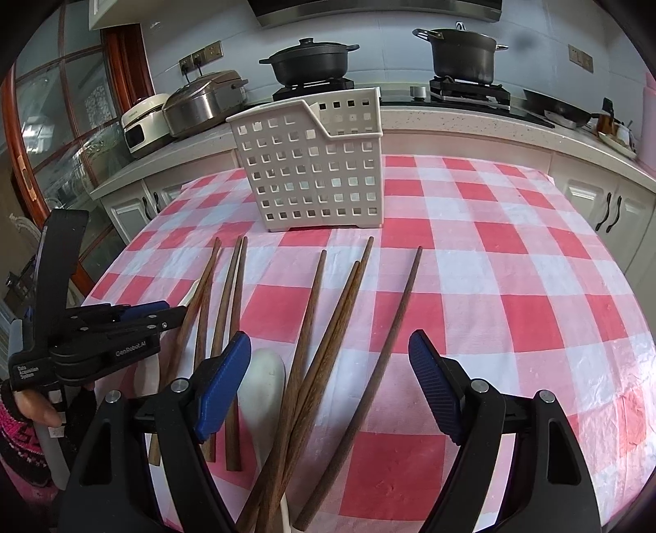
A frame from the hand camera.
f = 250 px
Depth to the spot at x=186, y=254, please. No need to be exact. 30 centimeters.
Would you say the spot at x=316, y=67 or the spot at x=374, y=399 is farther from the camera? The spot at x=316, y=67.
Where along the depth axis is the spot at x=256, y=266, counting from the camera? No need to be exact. 26 centimeters.
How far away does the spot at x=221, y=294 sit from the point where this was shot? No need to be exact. 24 centimeters.
